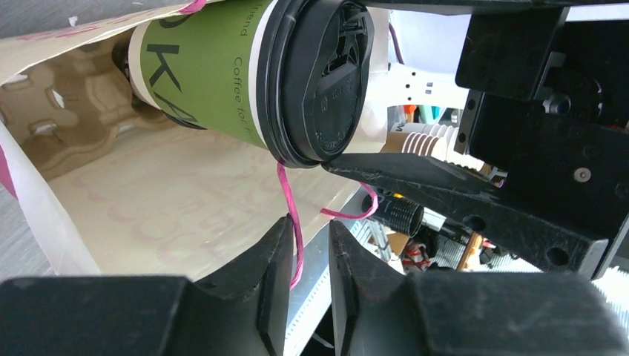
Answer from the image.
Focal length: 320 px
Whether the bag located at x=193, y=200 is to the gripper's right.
nope
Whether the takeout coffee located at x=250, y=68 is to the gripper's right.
nope
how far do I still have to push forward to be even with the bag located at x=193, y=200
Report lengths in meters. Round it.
0.07 meters
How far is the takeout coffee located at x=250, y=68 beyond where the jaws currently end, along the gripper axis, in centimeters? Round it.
3 centimeters
